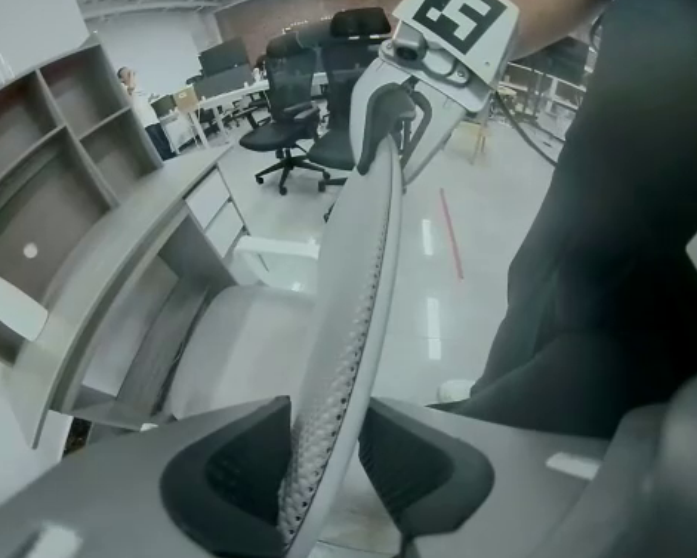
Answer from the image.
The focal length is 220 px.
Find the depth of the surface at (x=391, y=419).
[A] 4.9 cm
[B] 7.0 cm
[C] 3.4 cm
B
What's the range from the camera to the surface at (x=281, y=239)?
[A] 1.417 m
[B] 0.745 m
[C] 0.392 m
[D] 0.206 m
A
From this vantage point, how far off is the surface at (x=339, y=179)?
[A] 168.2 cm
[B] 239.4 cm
A
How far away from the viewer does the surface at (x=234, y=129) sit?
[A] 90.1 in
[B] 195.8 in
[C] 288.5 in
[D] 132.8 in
D
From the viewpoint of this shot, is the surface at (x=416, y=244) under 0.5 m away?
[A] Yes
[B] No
B
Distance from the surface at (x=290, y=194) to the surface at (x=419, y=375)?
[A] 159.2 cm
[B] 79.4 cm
A
